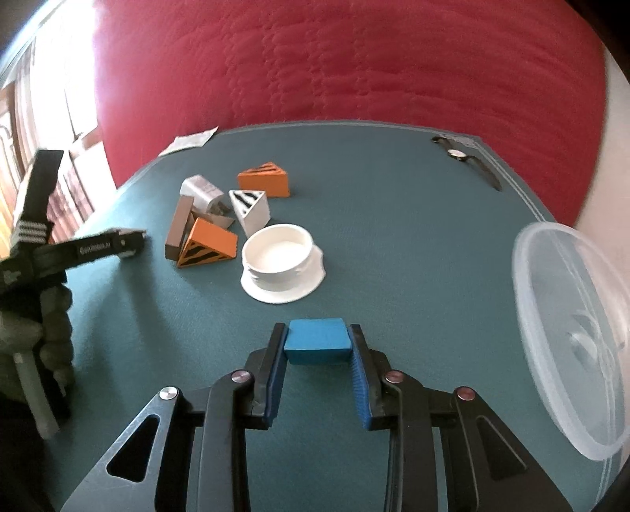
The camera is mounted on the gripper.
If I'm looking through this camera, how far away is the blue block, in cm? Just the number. 10.6
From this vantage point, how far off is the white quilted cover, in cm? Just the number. white quilted cover not visible
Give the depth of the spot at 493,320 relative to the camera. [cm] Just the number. 13.7
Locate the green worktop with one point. 394,244
